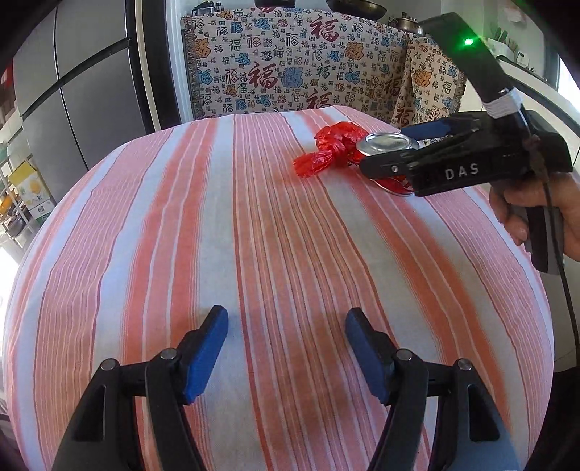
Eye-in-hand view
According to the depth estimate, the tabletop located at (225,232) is 15.2 cm from the camera.
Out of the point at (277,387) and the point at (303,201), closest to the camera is the point at (277,387).
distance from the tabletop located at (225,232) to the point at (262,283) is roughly 5.1 cm
